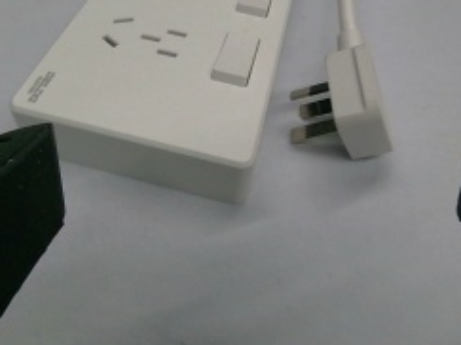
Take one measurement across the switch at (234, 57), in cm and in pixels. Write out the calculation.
Real span ≈ 1.2 cm
Endpoints: (221, 54), (252, 62)
Span in the image = √((252 - 221)² + (62 - 54)²) = 32 px
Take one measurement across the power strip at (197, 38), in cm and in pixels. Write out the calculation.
Real span ≈ 8.4 cm
Endpoints: (80, 12), (278, 57)
Span in the image = √((278 - 80)² + (57 - 12)²) = 203 px
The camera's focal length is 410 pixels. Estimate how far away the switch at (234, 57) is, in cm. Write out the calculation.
Depth = focal length · real span / span in the image = 410 · 1.2 / 32 = 15.4 cm
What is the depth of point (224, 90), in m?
0.151
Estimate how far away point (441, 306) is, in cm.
13.4
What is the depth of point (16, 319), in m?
0.120
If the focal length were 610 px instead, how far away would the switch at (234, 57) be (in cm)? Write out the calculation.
Depth = focal length · real span / span in the image = 610 · 1.2 / 32 = 22.9 cm
